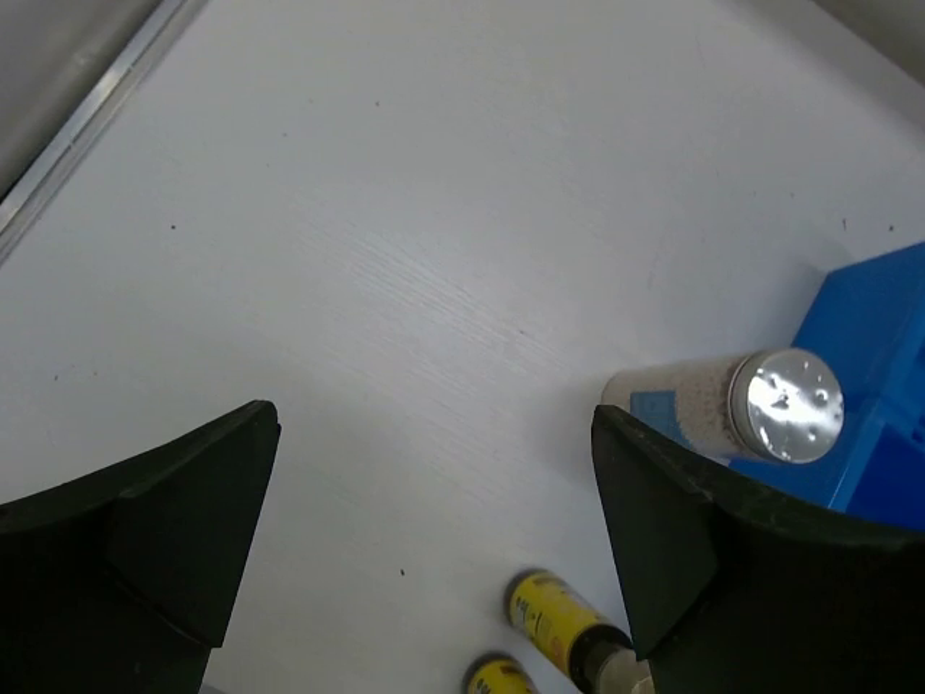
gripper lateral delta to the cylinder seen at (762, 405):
Right: 15 cm
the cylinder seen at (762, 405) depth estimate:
27 cm
